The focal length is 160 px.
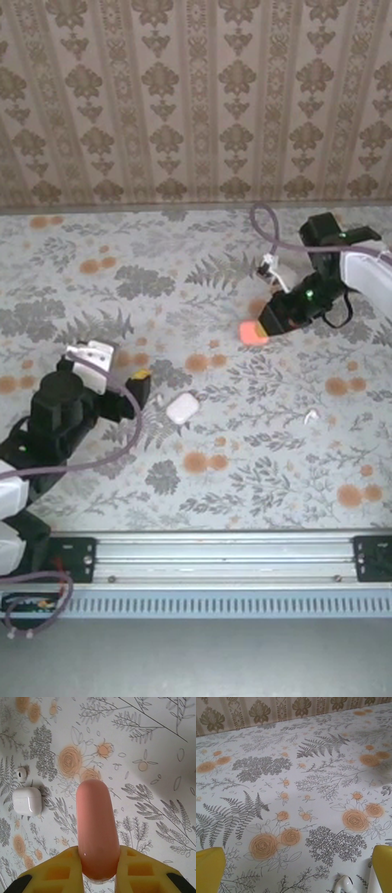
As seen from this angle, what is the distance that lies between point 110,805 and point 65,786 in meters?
0.135

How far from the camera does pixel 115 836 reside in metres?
0.083

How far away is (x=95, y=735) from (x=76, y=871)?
6.07 inches

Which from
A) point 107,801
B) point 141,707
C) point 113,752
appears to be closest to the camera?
point 107,801

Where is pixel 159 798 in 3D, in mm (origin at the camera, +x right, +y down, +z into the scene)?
(58, 3, 150)

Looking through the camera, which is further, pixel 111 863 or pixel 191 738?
pixel 191 738

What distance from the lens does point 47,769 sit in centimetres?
23.3

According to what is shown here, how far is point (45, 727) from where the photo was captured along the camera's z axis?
230 mm

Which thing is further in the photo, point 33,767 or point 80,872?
point 33,767

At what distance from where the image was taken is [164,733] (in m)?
0.143

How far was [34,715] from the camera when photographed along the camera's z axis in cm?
24.1

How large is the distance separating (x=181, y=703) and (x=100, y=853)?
0.455ft

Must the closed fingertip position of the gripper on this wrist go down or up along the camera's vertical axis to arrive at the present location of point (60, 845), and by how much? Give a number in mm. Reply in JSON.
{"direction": "down", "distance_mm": 37}

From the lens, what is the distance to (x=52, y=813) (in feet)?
0.769

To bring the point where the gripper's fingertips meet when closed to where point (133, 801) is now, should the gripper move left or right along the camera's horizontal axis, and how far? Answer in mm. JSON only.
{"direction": "right", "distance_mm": 36}

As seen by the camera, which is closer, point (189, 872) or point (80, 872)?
point (80, 872)

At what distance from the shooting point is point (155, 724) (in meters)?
0.146

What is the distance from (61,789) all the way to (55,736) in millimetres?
74

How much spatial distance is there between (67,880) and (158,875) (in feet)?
0.115

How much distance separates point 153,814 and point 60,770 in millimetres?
134

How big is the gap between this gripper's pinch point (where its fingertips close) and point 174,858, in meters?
0.091

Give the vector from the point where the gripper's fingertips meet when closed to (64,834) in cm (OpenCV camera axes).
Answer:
(-4.6, 2.0, 13.0)

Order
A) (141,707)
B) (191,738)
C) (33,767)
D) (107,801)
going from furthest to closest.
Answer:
(33,767) > (141,707) > (191,738) > (107,801)

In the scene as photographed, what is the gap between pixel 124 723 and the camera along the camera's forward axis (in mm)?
163

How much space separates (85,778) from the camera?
0.640 feet

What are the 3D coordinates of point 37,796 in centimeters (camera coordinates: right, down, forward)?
(-9.0, 0.2, 23.5)

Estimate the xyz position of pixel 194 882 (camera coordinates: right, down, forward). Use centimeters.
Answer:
(8.4, 7.6, 13.8)
